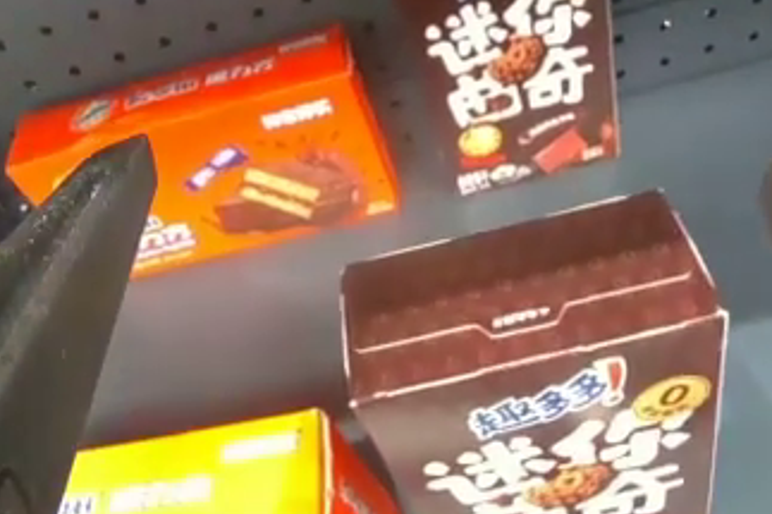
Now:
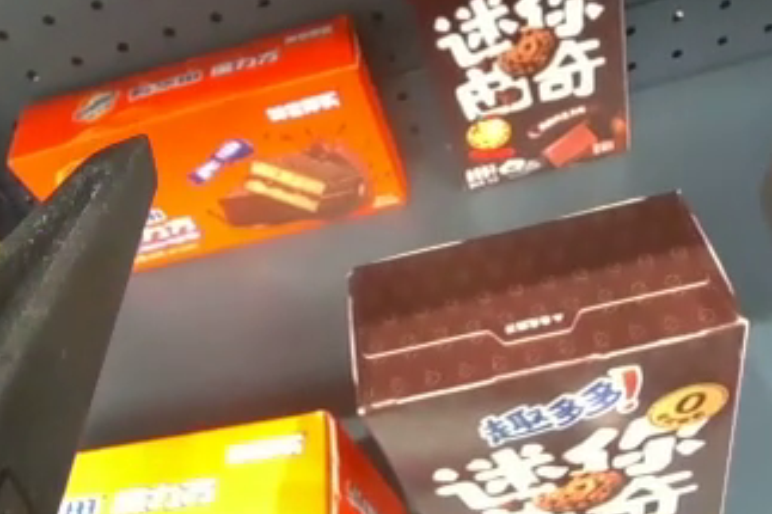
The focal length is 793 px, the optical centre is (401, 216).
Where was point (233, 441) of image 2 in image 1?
[228, 438]
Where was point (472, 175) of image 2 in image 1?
[463, 182]
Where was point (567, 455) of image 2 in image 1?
[555, 448]
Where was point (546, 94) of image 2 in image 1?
[535, 101]
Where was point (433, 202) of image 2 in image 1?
[426, 208]
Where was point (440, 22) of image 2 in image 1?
[431, 30]
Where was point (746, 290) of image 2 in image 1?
[736, 288]
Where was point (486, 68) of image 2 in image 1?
[476, 75]
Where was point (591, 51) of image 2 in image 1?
[579, 58]
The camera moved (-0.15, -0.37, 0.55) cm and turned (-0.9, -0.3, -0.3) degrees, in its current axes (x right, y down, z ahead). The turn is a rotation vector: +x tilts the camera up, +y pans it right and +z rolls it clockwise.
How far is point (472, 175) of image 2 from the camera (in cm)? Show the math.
In image 1: (463, 182)
Lens distortion: small
Corrected for the turn = (463, 182) rotated by (0.9, 0.3, 0.3) degrees = (467, 170)
Disparity in x = 467 - 472 = -5 px, too small to triangulate
Depth ~ 41.6 cm
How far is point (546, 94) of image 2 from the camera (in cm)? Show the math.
In image 1: (535, 101)
Lens distortion: small
Corrected for the turn = (535, 101) rotated by (0.9, 0.3, 0.3) degrees = (540, 89)
Disparity in x = 540 - 546 = -6 px, too small to triangulate
Depth ~ 37.9 cm
